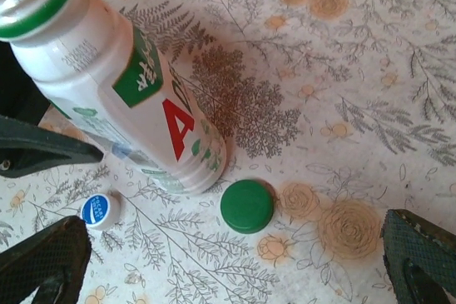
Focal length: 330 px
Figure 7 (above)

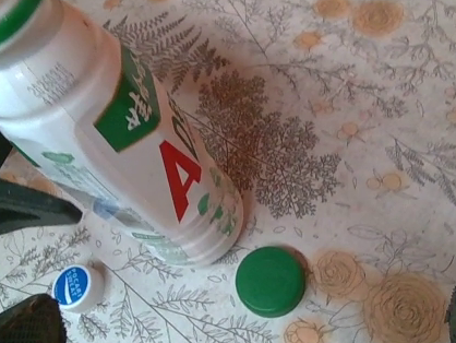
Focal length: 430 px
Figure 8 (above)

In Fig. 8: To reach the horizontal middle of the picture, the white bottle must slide right.
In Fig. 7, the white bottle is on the left.
